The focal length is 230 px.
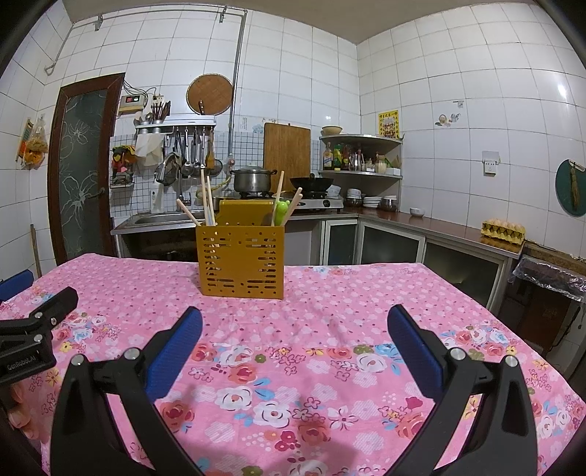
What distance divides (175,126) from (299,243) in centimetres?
116.3

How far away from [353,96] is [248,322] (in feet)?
7.845

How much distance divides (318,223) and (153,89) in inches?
61.18

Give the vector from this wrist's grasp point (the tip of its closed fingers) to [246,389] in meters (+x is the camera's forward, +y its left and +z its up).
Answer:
(0.076, 0.053, -0.128)

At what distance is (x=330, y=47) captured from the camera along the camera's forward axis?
5.487 feet

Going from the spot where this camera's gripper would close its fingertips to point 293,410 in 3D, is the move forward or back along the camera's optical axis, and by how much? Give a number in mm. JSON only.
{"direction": "forward", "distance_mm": 53}

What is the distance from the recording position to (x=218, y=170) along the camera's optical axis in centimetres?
151.3

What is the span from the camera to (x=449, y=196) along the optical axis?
136.9 centimetres

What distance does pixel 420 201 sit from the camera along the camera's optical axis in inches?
63.61

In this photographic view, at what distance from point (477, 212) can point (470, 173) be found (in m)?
0.281

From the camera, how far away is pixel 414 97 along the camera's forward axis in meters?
1.431

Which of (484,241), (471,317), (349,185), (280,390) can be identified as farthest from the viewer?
(349,185)

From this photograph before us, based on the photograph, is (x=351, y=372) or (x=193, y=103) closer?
(x=351, y=372)

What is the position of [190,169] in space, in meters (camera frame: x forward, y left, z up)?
(1.317, 0.672, 0.465)

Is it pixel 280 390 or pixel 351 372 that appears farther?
pixel 351 372

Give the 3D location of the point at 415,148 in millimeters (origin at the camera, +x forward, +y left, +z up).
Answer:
(1564, -1009, 759)

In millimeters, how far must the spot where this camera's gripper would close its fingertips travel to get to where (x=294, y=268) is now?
429

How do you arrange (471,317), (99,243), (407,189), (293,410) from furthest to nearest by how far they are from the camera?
(407,189) > (99,243) > (471,317) > (293,410)

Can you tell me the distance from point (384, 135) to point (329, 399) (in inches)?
84.72

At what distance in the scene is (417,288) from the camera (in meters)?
0.445

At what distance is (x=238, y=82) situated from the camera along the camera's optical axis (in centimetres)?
141.3

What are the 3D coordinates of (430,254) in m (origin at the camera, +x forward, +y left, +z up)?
(1.071, -0.750, -0.078)

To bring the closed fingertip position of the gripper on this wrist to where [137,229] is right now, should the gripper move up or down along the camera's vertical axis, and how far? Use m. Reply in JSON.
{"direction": "up", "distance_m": 0.087}

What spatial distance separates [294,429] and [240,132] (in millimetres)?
1748

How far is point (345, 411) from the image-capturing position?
17.9cm

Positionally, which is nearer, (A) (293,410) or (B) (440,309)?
(A) (293,410)

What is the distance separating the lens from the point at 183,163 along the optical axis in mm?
1264
